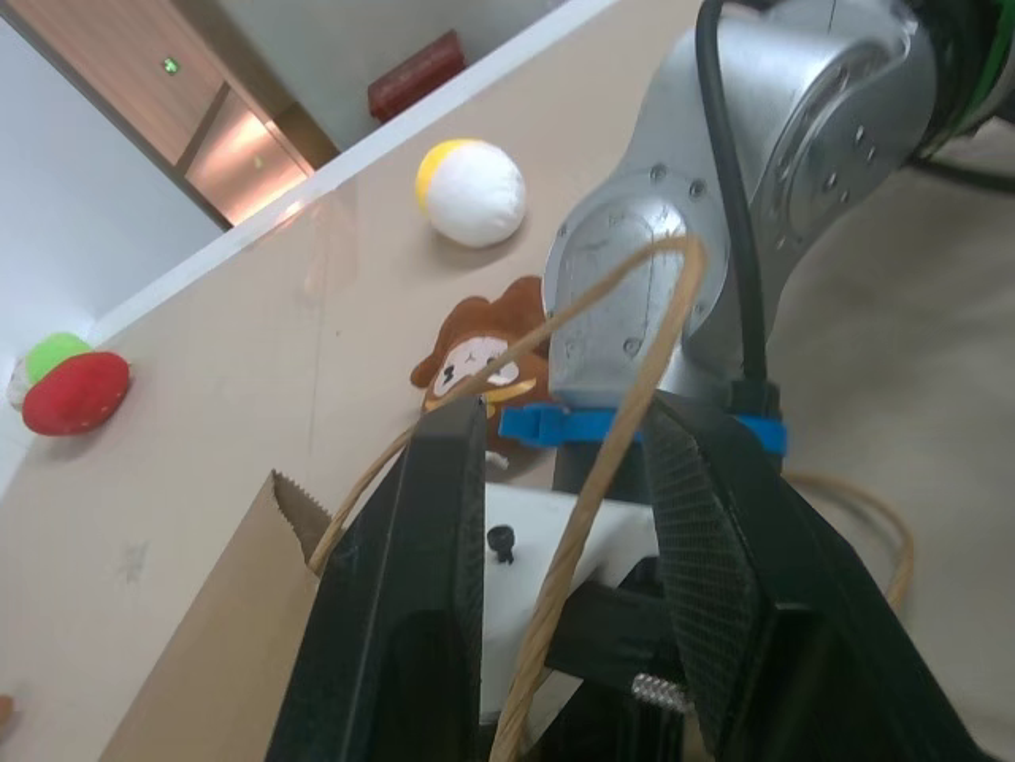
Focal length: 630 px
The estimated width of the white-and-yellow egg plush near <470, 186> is 7.4 cm.
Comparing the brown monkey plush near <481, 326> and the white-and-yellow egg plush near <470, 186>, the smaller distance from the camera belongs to the brown monkey plush.
